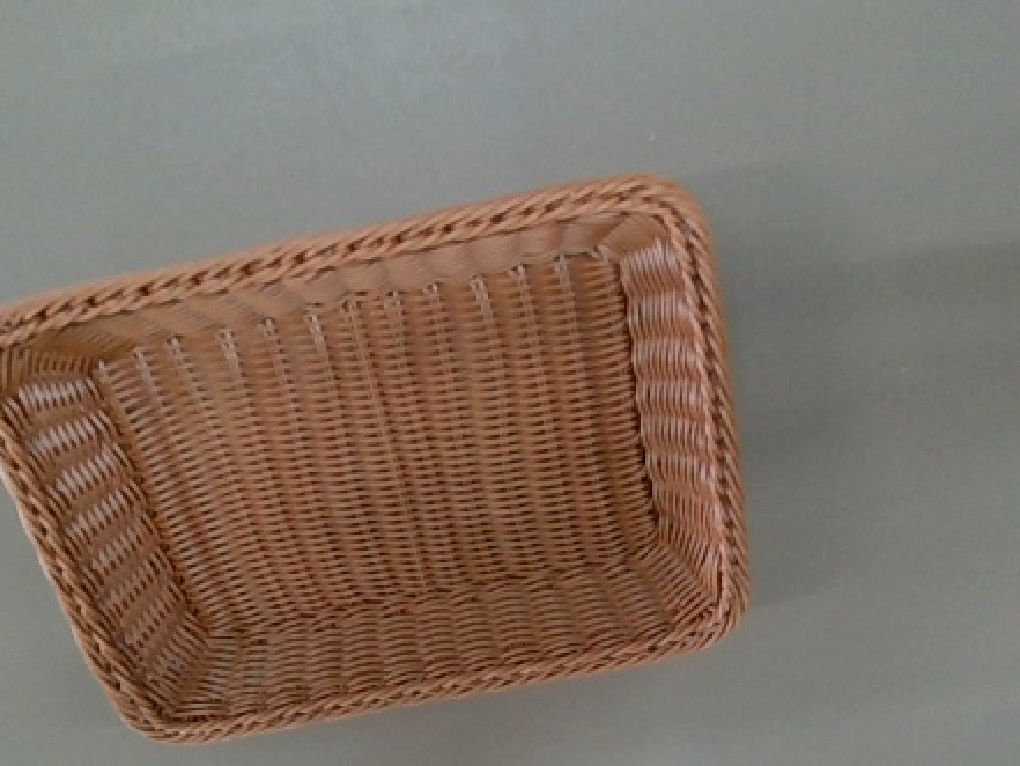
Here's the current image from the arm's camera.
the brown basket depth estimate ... 486mm
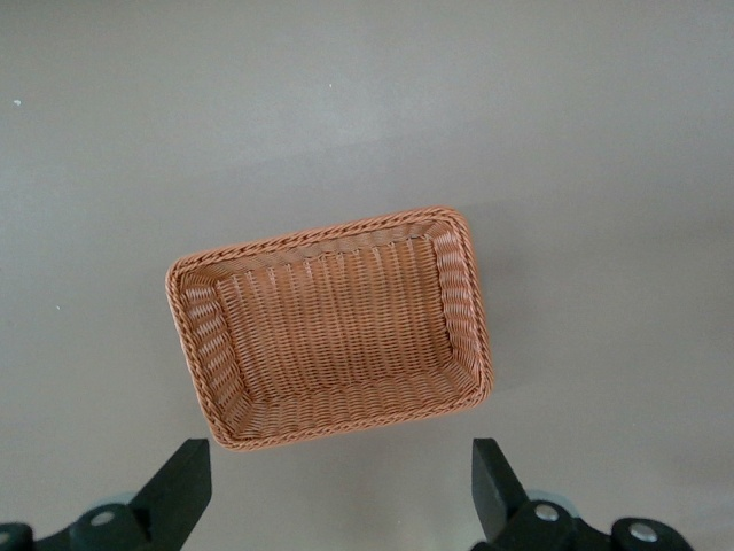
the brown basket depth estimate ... 565mm
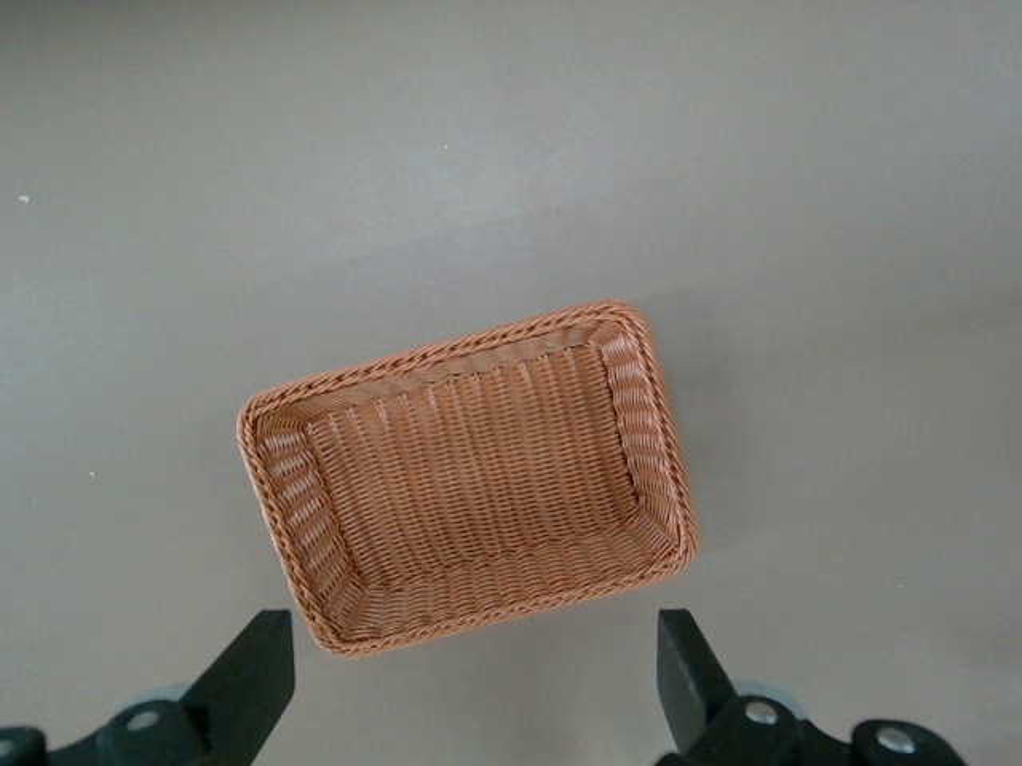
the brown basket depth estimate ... 568mm
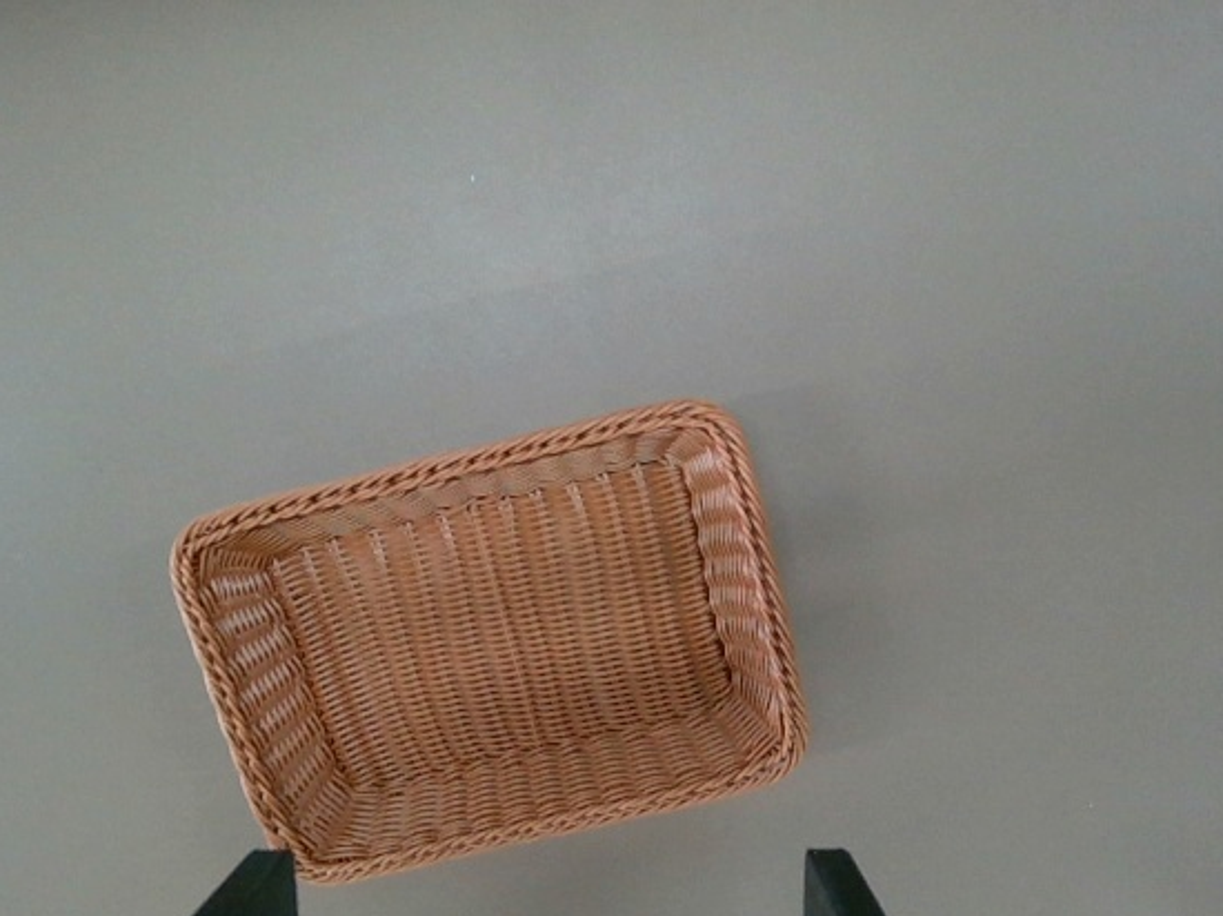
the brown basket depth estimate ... 571mm
